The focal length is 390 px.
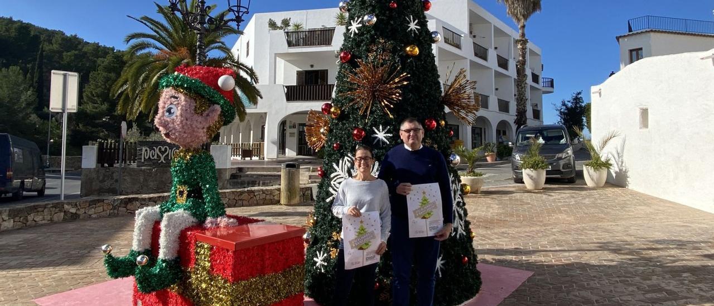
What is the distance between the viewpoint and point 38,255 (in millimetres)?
5703

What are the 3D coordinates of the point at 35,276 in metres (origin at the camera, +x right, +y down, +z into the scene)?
(-3.91, 1.50, 4.73)

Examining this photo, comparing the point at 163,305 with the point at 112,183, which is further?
the point at 112,183

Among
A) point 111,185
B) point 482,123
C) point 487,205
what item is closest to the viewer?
point 487,205

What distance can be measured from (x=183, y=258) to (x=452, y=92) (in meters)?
2.74

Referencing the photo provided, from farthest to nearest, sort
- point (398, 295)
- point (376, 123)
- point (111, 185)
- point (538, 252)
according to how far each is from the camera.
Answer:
point (111, 185)
point (538, 252)
point (376, 123)
point (398, 295)

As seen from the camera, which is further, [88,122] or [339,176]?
[88,122]

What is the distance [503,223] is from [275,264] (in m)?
6.42

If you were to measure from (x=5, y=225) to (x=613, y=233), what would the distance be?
36.8ft

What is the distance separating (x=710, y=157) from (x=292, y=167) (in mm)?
9760

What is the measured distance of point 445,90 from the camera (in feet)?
12.7

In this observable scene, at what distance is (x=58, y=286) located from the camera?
14.2ft

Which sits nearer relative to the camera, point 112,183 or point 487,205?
point 487,205

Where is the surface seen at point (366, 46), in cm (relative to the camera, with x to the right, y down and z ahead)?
(9, -98, 360)

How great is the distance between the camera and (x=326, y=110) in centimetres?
370

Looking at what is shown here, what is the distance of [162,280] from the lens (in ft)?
9.37

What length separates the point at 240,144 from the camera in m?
24.0

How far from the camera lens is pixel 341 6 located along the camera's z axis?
4004 mm

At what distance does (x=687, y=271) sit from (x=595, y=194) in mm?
7250

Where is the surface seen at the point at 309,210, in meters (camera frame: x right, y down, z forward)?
(-1.22, 1.47, 9.93)

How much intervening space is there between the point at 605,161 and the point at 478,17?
16.9 meters

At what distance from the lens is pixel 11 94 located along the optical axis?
3434cm

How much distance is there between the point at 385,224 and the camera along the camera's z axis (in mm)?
2916
